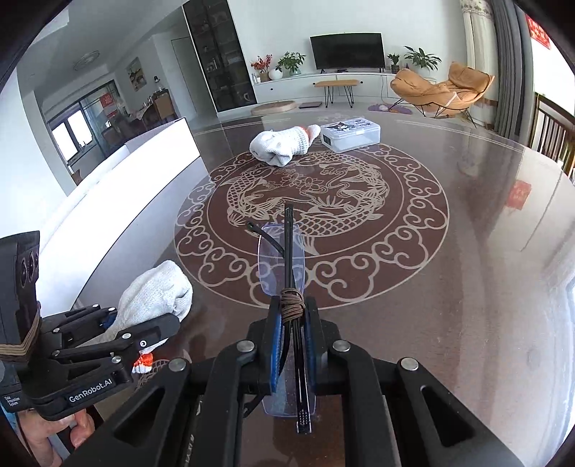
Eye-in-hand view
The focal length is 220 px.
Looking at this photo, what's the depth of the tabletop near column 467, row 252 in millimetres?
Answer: That's 161 mm.
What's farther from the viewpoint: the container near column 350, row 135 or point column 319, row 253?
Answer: The farther one is the container near column 350, row 135.
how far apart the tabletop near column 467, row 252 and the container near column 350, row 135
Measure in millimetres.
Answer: My estimate is 235 mm.
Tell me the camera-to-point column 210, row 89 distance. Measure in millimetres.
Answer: It's about 2791 mm away.
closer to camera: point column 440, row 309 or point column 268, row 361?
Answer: I'd say point column 268, row 361.
